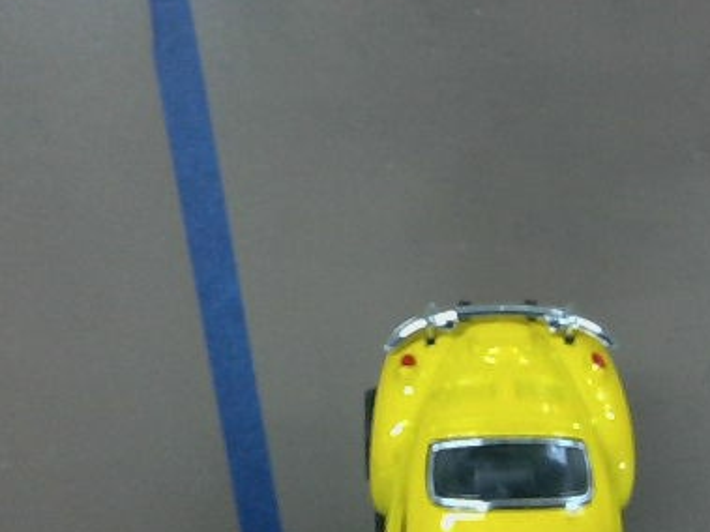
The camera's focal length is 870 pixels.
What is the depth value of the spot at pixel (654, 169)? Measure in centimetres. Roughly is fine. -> Approx. 19 cm
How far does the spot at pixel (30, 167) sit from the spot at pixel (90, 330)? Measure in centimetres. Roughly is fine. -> Approx. 4 cm
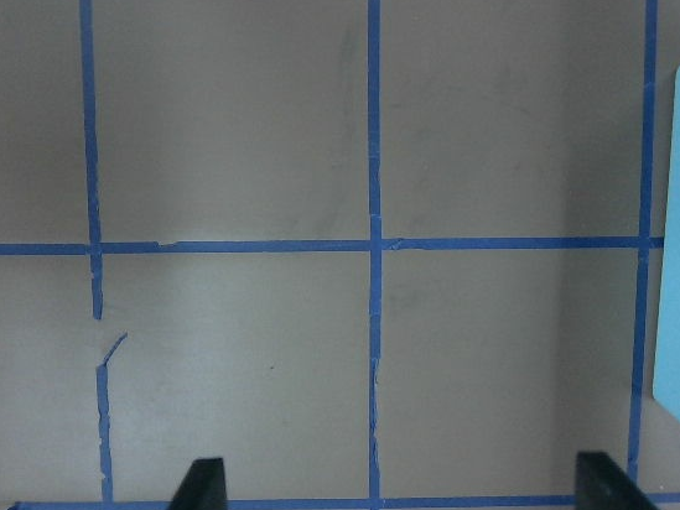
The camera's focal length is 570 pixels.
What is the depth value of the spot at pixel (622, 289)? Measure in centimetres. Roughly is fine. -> Approx. 51 cm
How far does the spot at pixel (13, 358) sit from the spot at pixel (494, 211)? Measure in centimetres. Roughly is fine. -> Approx. 45 cm
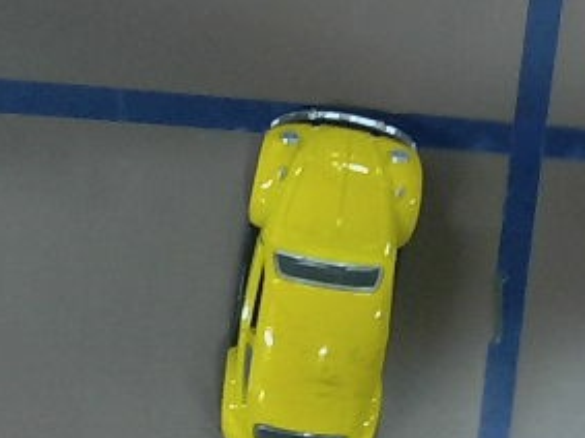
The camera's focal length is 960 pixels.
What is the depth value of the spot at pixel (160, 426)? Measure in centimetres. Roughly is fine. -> Approx. 29 cm
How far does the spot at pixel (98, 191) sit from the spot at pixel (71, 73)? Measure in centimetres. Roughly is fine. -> Approx. 3 cm
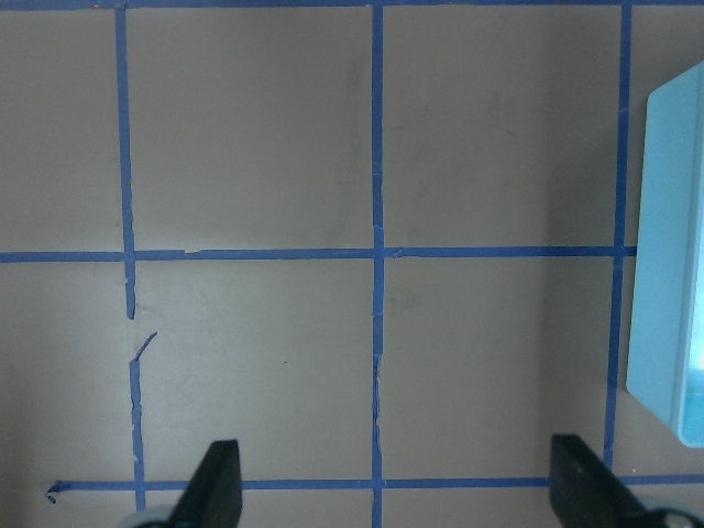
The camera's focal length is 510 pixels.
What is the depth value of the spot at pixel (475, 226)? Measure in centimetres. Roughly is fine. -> Approx. 50 cm
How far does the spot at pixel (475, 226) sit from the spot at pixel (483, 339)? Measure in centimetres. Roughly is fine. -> Approx. 11 cm
